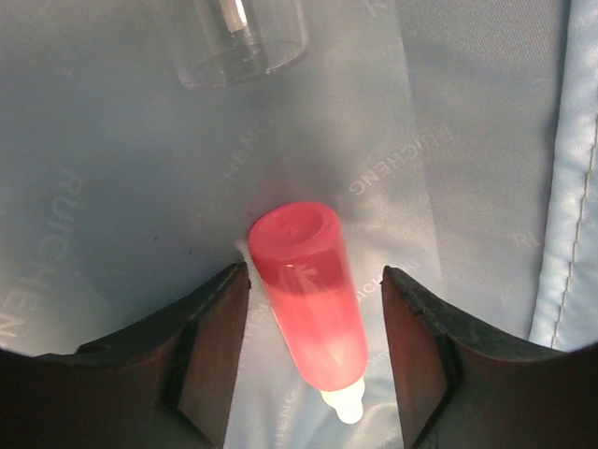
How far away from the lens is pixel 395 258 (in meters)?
0.17

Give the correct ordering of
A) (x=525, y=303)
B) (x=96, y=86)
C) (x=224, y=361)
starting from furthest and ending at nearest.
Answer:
1. (x=525, y=303)
2. (x=224, y=361)
3. (x=96, y=86)

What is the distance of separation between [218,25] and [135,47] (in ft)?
0.07

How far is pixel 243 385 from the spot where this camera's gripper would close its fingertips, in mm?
53

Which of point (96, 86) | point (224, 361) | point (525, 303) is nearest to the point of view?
point (96, 86)

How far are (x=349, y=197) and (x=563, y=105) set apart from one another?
7.3 centimetres

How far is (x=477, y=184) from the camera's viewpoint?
0.13m

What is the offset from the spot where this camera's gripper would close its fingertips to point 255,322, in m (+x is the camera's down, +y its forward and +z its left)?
(0.018, 0.003, 0.021)

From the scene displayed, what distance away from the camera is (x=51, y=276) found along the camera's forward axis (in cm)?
10.1

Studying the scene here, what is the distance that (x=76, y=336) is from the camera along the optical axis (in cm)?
11.1

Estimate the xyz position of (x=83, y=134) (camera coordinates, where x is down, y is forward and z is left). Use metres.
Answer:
(-0.021, 0.096, 0.050)

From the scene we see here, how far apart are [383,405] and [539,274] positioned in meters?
0.13

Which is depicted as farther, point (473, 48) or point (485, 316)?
point (485, 316)

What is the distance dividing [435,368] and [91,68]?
0.323 ft

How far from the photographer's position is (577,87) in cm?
9.5

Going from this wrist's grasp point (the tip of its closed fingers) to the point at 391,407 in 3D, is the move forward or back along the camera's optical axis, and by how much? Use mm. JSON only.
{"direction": "forward", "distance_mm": 79}

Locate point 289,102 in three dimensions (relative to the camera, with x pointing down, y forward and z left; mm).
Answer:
(-36, 121, 3)

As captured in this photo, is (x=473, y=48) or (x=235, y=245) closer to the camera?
(x=473, y=48)

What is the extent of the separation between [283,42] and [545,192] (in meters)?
0.09

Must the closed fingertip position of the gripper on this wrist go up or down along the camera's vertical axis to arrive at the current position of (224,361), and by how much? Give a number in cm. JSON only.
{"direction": "down", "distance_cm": 2.0}

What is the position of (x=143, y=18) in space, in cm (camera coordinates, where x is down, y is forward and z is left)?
(-4.8, 9.5, 3.6)

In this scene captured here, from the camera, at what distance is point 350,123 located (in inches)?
5.21

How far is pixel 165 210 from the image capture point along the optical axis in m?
0.12

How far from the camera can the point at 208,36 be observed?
0.335 feet

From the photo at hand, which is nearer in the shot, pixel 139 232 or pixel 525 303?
pixel 139 232

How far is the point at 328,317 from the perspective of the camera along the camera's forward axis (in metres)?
0.14

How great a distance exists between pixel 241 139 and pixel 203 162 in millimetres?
13
